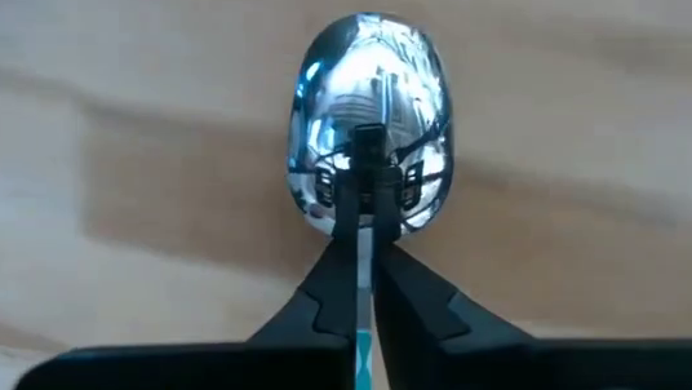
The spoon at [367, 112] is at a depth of 9.4 cm.
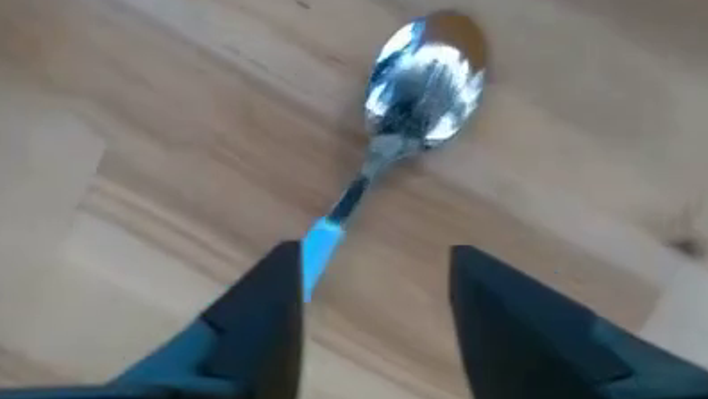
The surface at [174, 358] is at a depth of 6.3 cm.
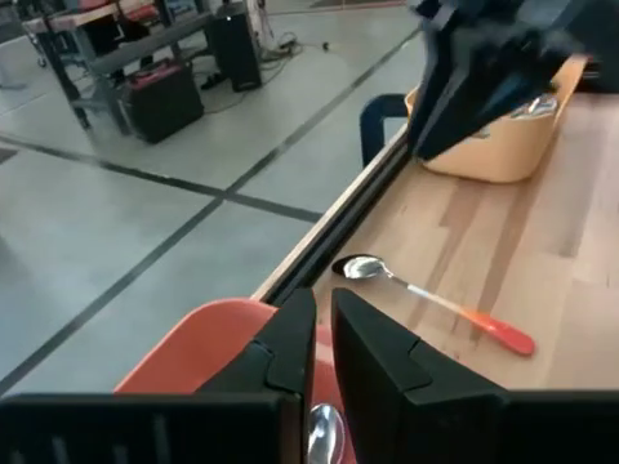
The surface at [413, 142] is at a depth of 28.2 cm.
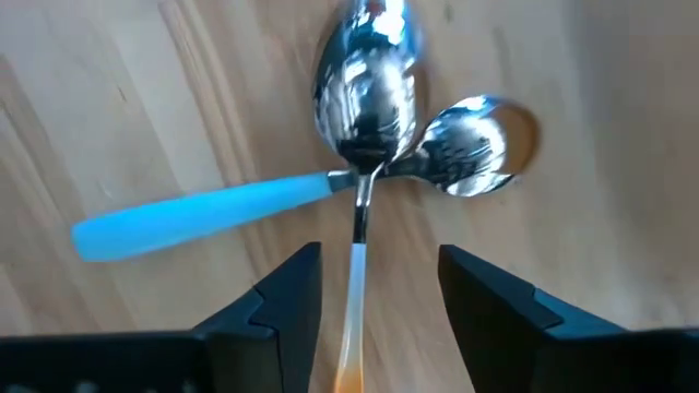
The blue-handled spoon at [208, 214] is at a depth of 11.5 cm.
